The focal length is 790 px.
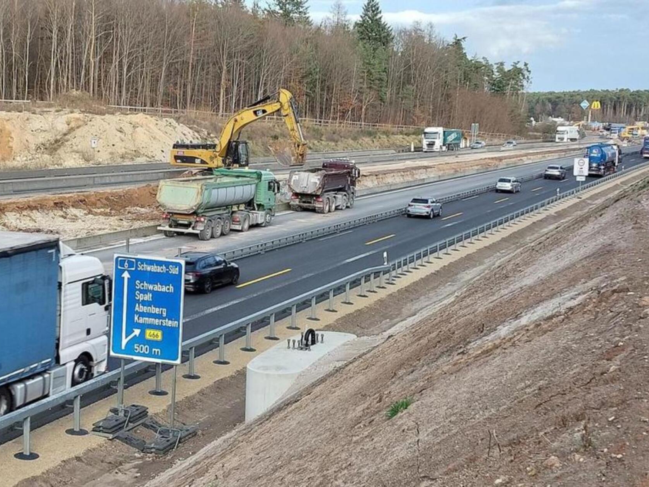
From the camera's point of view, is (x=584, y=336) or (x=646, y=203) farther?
(x=646, y=203)

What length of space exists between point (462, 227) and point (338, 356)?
3118 cm

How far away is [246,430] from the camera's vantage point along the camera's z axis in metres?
13.1

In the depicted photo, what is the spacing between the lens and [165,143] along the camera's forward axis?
70580 mm

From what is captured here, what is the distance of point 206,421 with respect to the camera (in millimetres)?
15329

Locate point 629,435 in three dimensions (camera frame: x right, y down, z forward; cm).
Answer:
(280, 176, 723)

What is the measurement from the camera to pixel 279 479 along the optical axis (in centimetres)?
887

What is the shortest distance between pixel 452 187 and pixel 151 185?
31572 mm

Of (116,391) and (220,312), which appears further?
(220,312)

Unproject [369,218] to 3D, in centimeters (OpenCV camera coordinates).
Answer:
(271, -151, 4704)

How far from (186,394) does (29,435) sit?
13.8 feet

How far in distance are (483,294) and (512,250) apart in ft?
67.8

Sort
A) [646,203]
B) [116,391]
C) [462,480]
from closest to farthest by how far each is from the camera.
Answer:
[462,480] → [116,391] → [646,203]

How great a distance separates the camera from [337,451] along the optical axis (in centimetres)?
916

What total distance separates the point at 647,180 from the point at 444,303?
25525mm

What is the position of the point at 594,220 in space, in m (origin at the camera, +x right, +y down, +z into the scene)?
(10.50, -0.91, 30.66)

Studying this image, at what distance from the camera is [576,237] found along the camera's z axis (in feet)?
87.0

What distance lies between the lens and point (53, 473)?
38.9ft

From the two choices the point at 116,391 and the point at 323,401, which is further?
the point at 116,391

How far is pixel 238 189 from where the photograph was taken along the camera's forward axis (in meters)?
40.0

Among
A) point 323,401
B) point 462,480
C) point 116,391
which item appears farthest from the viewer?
point 116,391

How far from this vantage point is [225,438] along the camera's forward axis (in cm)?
1311

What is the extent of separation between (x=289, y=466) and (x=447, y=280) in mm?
23691
